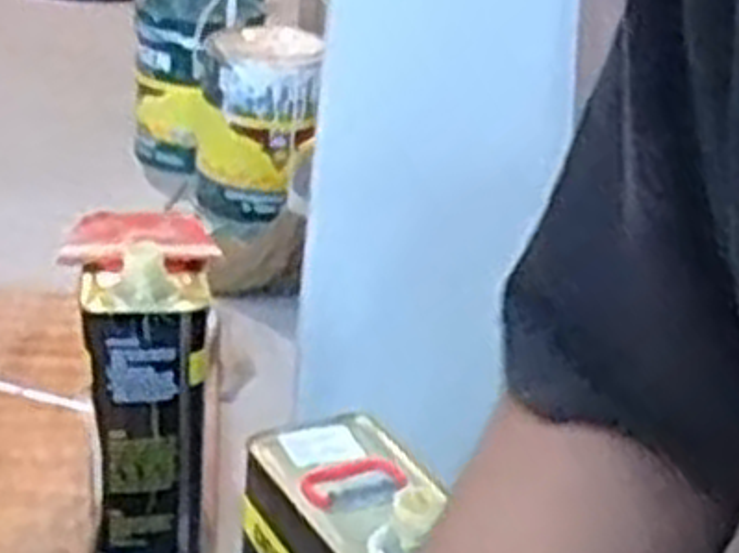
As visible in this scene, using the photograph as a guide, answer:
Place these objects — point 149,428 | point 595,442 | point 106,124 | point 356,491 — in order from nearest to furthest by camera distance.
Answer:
point 595,442
point 356,491
point 149,428
point 106,124

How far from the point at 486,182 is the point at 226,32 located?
653 mm

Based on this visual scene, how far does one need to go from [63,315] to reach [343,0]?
49.2 cm

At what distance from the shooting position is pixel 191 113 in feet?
5.776

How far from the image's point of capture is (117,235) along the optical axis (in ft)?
3.285

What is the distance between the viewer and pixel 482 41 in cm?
112.1

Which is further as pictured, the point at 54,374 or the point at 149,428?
the point at 54,374

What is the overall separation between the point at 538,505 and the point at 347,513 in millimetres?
428

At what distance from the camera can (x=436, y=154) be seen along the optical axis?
114.0cm

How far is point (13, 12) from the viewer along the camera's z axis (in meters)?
2.448

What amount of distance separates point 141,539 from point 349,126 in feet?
1.169

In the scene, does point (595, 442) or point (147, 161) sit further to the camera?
point (147, 161)

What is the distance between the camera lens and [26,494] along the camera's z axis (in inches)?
44.71

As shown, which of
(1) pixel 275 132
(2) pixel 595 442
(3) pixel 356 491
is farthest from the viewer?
(1) pixel 275 132

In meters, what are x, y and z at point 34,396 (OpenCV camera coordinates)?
(-0.304, 0.109, 1.268)

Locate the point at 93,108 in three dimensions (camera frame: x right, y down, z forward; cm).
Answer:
(-41.6, -25.4, 211.8)

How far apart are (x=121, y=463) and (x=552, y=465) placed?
2.101 ft

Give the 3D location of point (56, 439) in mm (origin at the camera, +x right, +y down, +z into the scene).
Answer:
(-270, 141, 1205)

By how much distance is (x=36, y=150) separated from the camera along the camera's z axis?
200.1 cm

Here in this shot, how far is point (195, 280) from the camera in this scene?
95.8 cm

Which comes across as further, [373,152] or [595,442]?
[373,152]

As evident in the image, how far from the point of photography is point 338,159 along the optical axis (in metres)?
1.111

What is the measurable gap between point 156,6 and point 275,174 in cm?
34.4
